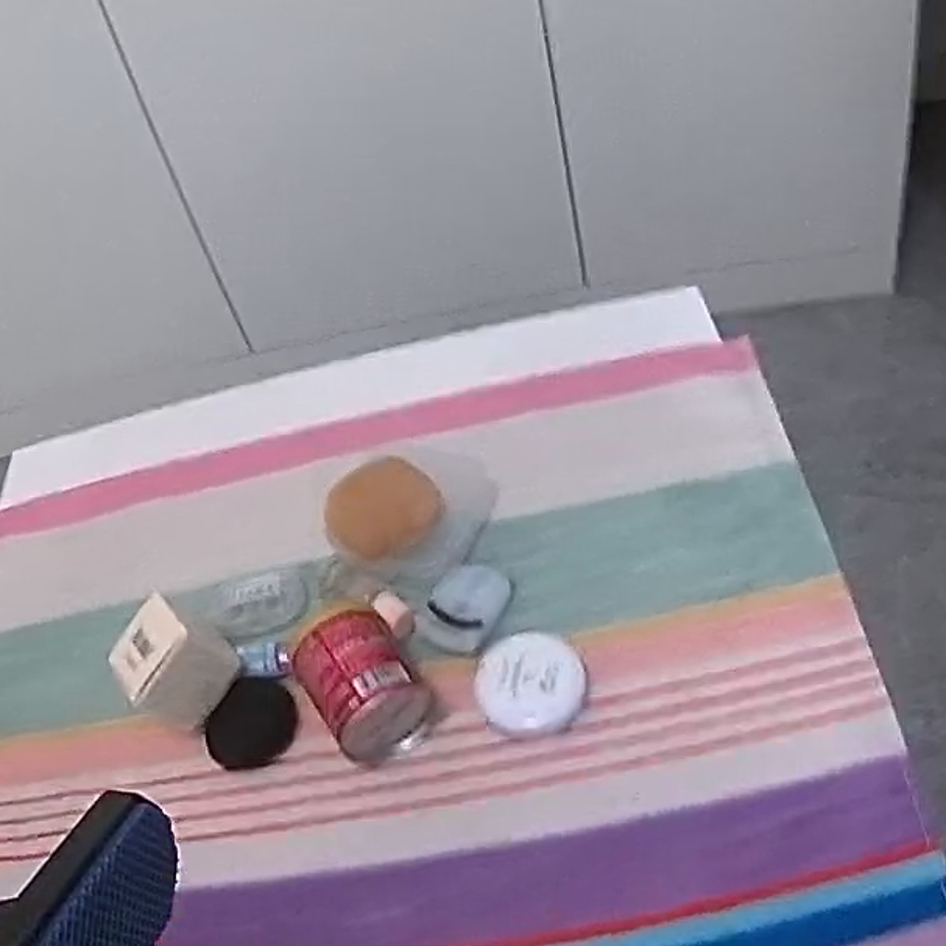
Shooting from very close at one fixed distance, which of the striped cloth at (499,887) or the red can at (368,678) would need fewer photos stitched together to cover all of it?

the red can

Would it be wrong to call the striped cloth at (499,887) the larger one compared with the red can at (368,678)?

no

